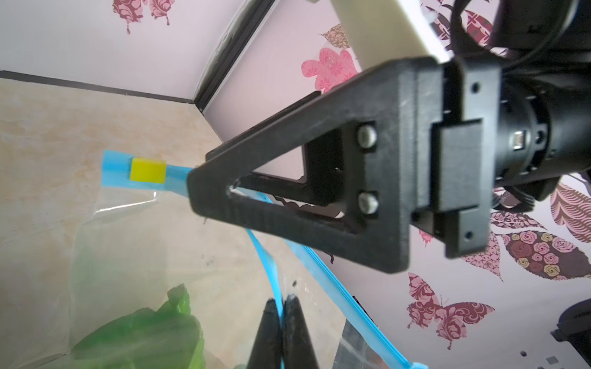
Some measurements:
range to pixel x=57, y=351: 0.237 metres
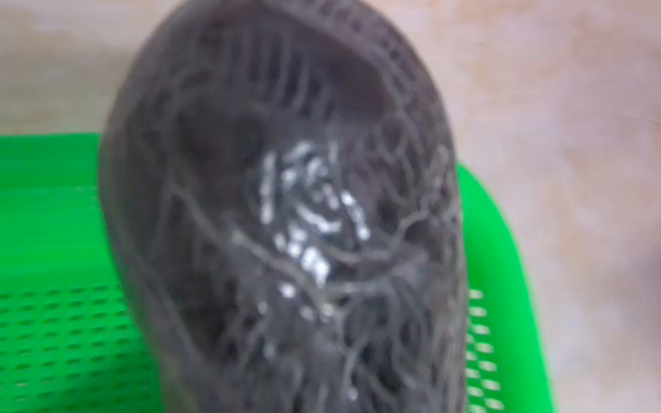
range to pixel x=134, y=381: 0.275 metres
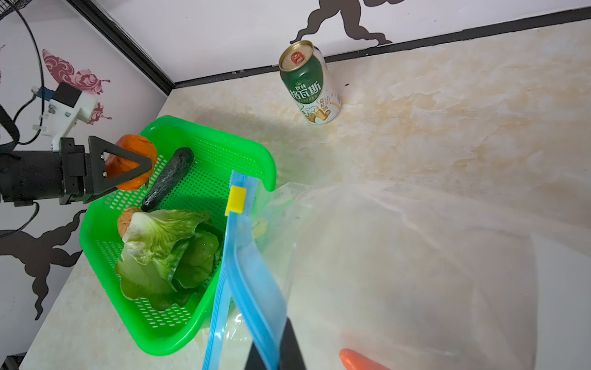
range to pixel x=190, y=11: 0.568 metres
